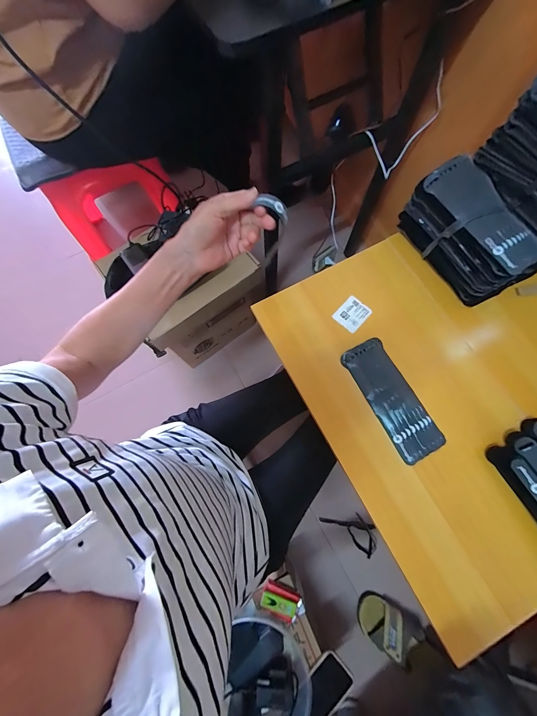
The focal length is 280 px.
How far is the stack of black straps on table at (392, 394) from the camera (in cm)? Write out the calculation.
Endpoints: (358, 344), (429, 455)
Real span ≈ 21.5 cm
Apparent span = √((429 − 358)² + (455 − 344)²) = 132 px
Distance = focal length × real span ÷ apparent span = 280 × 21.5 ÷ 132 = 45.6 cm
